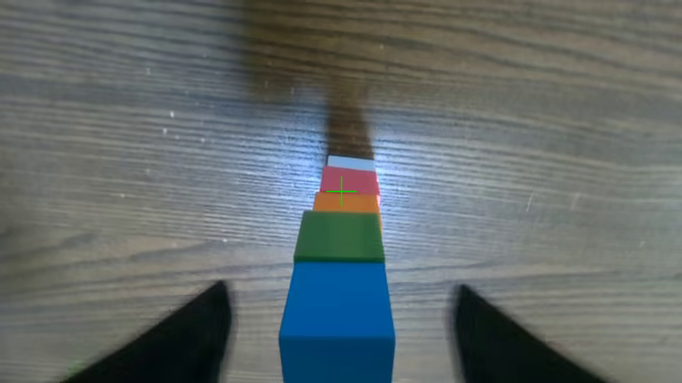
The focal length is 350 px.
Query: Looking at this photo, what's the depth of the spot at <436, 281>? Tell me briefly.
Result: About 23.1cm.
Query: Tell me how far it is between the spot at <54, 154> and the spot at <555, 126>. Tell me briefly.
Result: Roughly 27.7cm.
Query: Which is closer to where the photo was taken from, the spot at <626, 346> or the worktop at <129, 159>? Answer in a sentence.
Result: The worktop at <129, 159> is closer to the camera.
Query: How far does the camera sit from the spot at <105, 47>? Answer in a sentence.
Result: I'd estimate 17.2cm.
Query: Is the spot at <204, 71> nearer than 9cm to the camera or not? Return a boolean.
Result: false
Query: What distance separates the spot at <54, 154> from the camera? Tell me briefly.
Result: Looks like 19.5cm.
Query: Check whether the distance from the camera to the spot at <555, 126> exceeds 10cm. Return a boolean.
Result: true
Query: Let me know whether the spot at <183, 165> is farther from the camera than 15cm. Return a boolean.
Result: true
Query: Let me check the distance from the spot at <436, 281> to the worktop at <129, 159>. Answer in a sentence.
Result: It's about 20.2cm.
